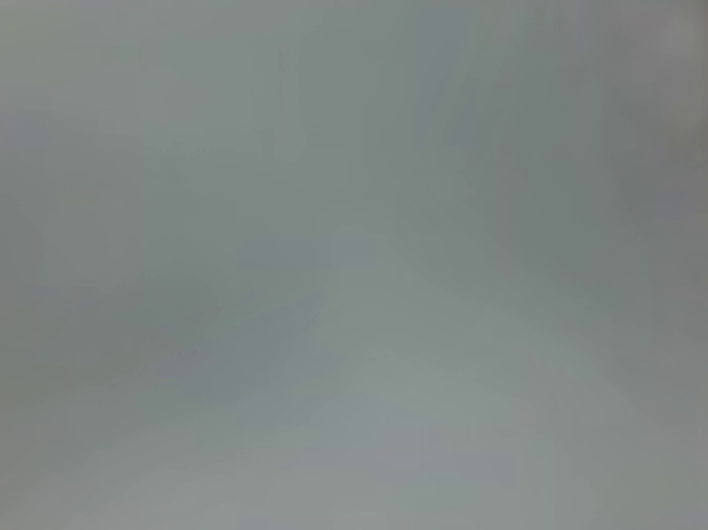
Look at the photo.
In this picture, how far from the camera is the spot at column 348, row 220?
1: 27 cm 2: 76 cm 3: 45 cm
3
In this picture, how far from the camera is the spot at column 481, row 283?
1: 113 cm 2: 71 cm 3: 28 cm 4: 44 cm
4
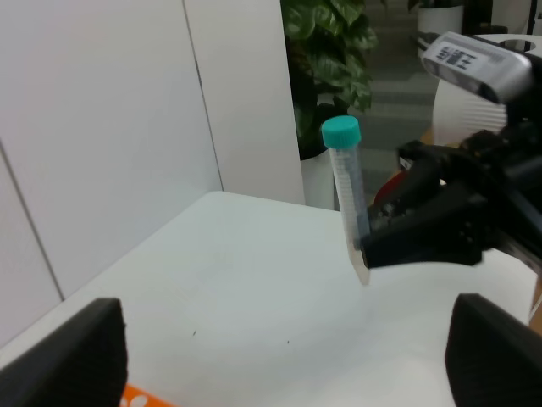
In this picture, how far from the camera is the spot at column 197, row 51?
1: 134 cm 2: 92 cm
2
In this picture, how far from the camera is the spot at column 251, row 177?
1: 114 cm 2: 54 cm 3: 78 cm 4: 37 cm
1
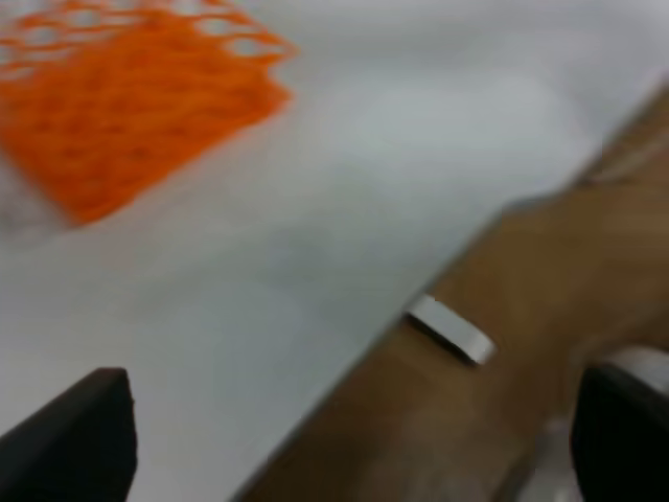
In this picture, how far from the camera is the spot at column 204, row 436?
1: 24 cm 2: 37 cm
2
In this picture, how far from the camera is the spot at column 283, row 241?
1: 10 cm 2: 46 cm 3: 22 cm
2
